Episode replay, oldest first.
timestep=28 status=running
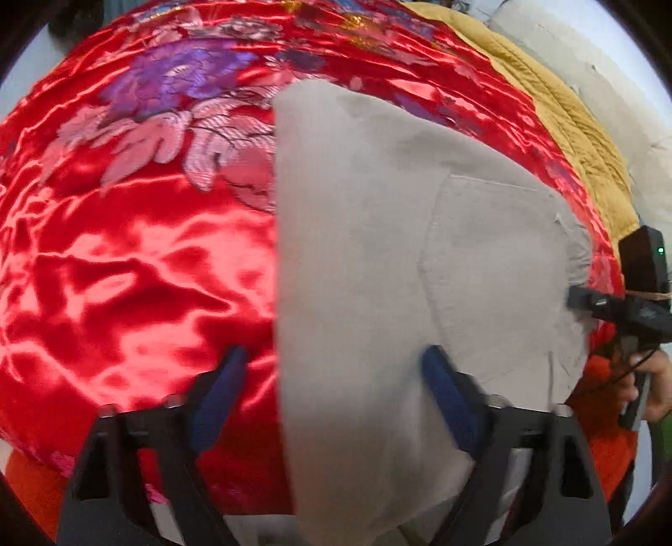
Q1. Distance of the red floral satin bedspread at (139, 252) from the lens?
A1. About 10.9 cm.

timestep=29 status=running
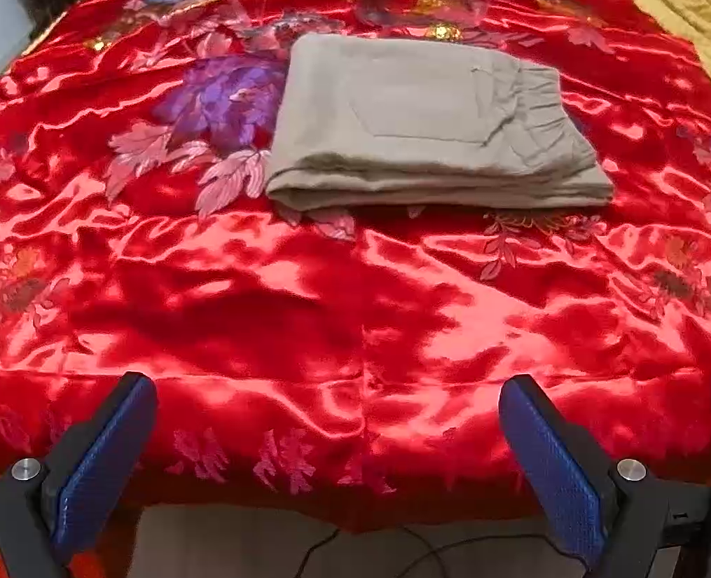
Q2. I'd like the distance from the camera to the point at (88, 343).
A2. About 24.8 cm.

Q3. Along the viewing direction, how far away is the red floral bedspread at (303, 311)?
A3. About 27.4 cm.

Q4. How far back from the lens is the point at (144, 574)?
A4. About 55.5 cm.

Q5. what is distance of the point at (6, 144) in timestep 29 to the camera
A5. About 38.5 cm.

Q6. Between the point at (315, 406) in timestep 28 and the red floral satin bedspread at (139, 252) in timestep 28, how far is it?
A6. About 11.8 cm.

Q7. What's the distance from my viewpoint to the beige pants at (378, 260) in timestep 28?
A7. About 12.8 cm.

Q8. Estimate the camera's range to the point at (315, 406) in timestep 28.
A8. About 10.1 cm.

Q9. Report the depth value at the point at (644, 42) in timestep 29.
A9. About 51.6 cm.

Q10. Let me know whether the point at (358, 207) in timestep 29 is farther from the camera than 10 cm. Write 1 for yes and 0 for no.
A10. 1

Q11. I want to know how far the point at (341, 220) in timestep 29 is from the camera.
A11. About 31.7 cm.

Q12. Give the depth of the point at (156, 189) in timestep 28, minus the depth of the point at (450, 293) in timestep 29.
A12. -16.3 cm.

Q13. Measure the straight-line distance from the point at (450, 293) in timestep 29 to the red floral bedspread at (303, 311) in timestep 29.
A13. About 9.7 cm.

